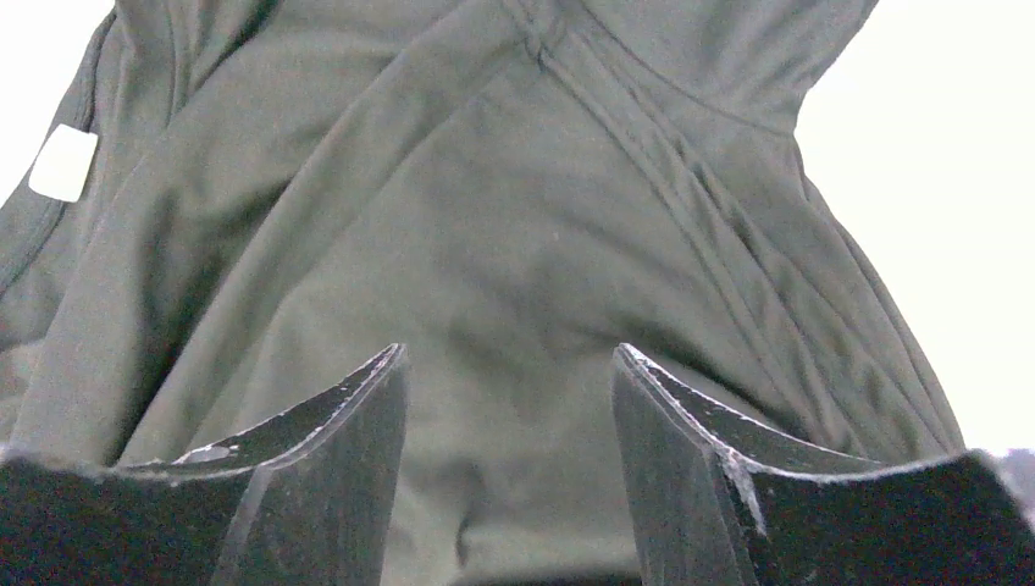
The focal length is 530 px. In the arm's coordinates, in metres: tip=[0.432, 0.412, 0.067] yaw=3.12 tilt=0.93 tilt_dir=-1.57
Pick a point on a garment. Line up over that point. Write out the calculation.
Garment: at (486, 182)
Where the gripper would land: (515, 344)
Gap right in the picture ≈ -0.010 m
Gap up in the picture ≈ 0.061 m
Picture right, in the arm's axes = (cos(yaw), sin(yaw)) = (cos(3.12), sin(3.12)) = (-1.000, 0.022)
Picture up, in the arm's axes = (-sin(yaw), cos(yaw)) = (-0.022, -1.000)
Move = gap right * picture right + gap up * picture up = -0.010 * (-1.000, 0.022) + 0.061 * (-0.022, -1.000) = (0.009, -0.061) m
New position = tip + move = (0.432, 0.412) + (0.009, -0.061) = (0.441, 0.351) m
Distance to move = sqrt(0.009^2 + (-0.061)^2) = 0.062 m
Already lined up (within 0.02 m)? 0.062 >= 0.02, so no
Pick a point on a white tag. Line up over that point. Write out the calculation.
White tag: at (62, 161)
Where the gripper would land: (515, 344)
Gap right in the picture ≈ -0.177 m
Gap up in the picture ≈ 0.070 m
Picture right, in the arm's axes = (cos(yaw), sin(yaw)) = (cos(3.12), sin(3.12)) = (-1.000, 0.022)
Picture up, in the arm's axes = (-sin(yaw), cos(yaw)) = (-0.022, -1.000)
Move = gap right * picture right + gap up * picture up = -0.177 * (-1.000, 0.022) + 0.070 * (-0.022, -1.000) = (0.175, -0.074) m
New position = tip + move = (0.432, 0.412) + (0.175, -0.074) = (0.607, 0.338) m
Distance to move = sqrt(0.175^2 + (-0.074)^2) = 0.190 m
Already lined up (within 0.02 m)? 0.190 >= 0.02, so no
